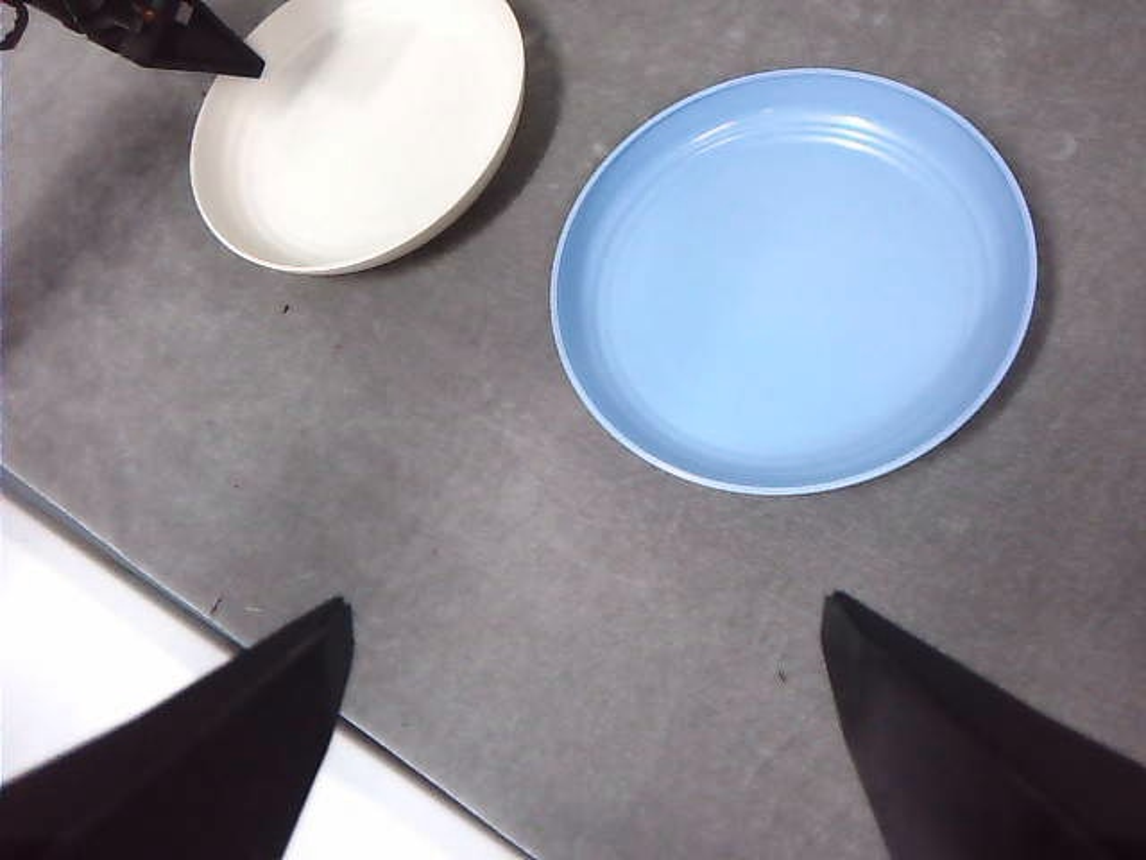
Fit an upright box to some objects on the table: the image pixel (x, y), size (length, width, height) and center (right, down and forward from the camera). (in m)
blue plate: [785, 282], [0.195, 0.194, 0.022], [0.090, -0.068, 0.357] m

